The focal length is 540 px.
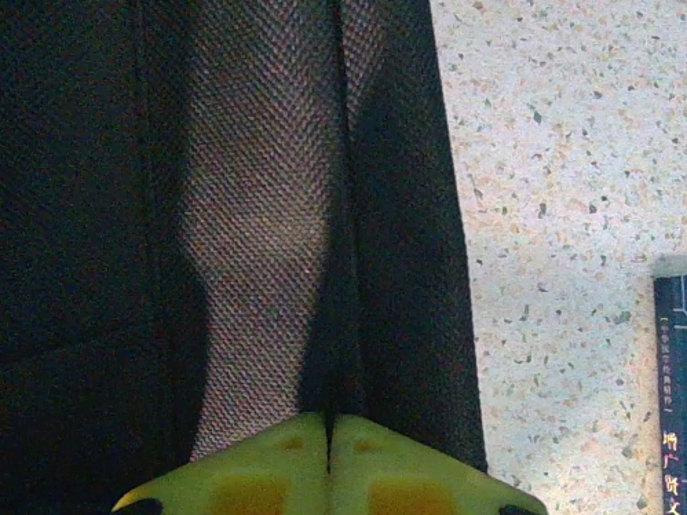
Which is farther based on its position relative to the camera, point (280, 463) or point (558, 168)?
point (558, 168)

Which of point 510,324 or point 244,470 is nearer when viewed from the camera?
point 244,470

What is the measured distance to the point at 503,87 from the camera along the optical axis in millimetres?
180

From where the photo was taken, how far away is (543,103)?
18.4cm

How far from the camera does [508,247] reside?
0.174 metres

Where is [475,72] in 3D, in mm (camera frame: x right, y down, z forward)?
(44, -61, 177)

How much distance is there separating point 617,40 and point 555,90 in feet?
0.119

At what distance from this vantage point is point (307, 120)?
106 mm

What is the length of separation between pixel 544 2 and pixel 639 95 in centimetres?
4.9

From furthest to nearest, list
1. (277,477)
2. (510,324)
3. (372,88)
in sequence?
(510,324)
(372,88)
(277,477)

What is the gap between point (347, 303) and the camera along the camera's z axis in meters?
0.106

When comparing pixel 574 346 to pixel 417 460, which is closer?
pixel 417 460

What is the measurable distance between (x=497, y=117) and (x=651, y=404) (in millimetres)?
110

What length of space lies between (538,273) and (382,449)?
0.117 meters

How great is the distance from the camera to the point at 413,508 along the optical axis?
0.071 metres

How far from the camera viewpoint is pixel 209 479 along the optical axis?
69 mm

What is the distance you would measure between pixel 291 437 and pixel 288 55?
0.072m

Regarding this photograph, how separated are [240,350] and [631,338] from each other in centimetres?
14.1

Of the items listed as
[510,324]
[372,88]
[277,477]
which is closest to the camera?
[277,477]

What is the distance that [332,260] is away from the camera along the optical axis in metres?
0.106

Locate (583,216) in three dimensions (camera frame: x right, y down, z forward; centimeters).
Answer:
(8.1, -1.4, 18.5)

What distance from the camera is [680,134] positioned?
20.2 cm

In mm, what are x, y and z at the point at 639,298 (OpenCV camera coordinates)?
(102, 14, 188)
